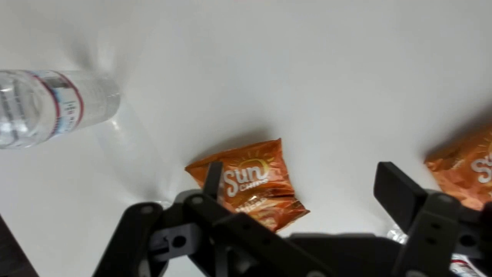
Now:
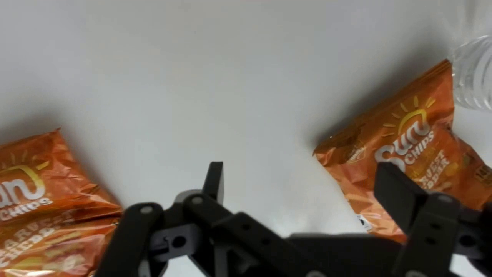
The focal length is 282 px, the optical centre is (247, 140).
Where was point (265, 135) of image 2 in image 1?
[392, 149]
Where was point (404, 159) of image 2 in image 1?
[491, 168]
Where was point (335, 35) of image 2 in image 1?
[445, 86]
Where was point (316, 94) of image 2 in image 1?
[429, 123]
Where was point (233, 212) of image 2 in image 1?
[363, 200]
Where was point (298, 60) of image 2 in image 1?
[419, 101]
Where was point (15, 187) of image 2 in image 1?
[253, 171]
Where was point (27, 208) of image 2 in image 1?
[255, 184]
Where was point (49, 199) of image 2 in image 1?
[267, 180]
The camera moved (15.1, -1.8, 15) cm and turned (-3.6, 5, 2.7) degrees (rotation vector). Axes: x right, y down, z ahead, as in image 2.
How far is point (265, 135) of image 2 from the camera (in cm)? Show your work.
In image 1: (392, 149)
Lens distortion: small
Corrected for the turn = (392, 149) rotated by (3.6, -5, -2.7) degrees = (362, 125)
Disparity in x = 362 - 265 = 97 px
Pixels from centre = 362 - 247 = 115 px
Depth = (focal length * move right - pixels from centre * move ahead) / disparity = (282 * 15.1 - 115 * 15) / 97 = (4258.2 - 1725) / 97 = 2533.2 / 97 = 26.1 cm
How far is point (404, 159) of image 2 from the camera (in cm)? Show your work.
In image 1: (491, 168)
Lens distortion: small
Corrected for the turn = (491, 168) rotated by (3.6, -5, -2.7) degrees = (451, 139)
Disparity in x = 451 - 404 = 47 px
Pixels from centre = 451 - 247 = 204 px
Depth = (focal length * move right - pixels from centre * move ahead) / disparity = (282 * 15.1 - 204 * 15) / 47 = (4258.2 - 3060) / 47 = 1198.2 / 47 = 25.5 cm
